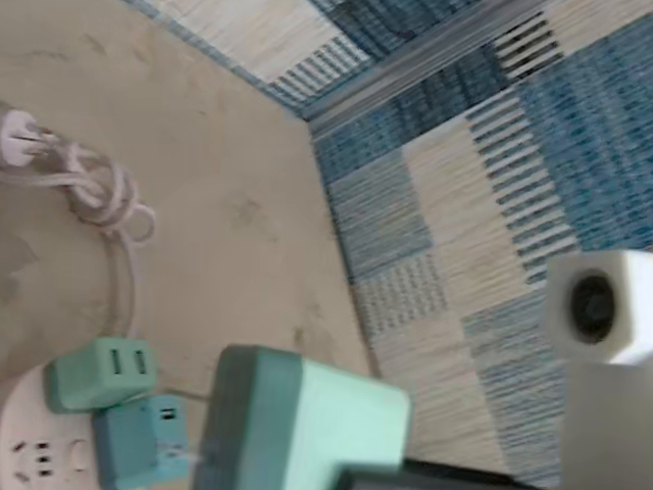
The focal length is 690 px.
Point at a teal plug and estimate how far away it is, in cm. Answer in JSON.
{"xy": [98, 376], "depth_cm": 34.3}
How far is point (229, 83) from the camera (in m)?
0.751
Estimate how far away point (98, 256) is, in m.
0.484
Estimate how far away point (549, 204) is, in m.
0.736
